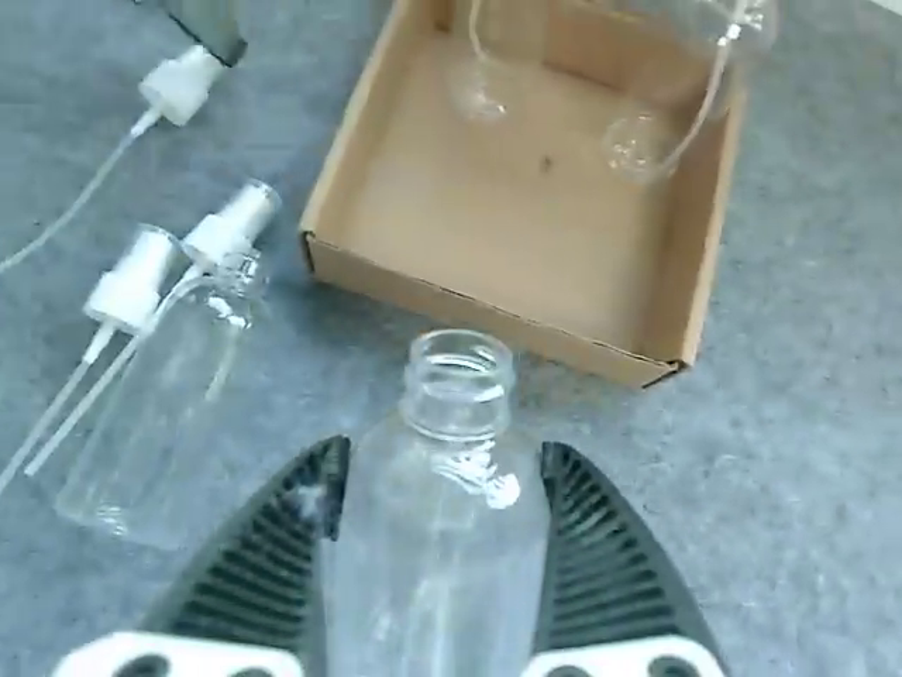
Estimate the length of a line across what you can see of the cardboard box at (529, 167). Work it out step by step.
Physical size ≈ 15.4 cm
Edges: (350, 105), (719, 233)
Apparent size = √((719 − 350)² + (233 − 105)²) = 391 px
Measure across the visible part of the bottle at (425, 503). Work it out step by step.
Physical size ≈ 3.5 cm
Edges: (344, 503), (547, 503)
Apparent size = 547 − 344 = 203 px
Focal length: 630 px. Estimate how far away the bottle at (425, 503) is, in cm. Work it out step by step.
Distance = focal length × physical size / apparent size = 630 × 3.5 / 203 = 10.9 cm
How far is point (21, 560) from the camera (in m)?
0.225
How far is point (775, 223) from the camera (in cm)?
30.9
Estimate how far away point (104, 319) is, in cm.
24.3
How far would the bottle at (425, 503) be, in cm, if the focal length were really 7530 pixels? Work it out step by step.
Distance = focal length × physical size / apparent size = 7530 × 3.5 / 203 = 129.8 cm
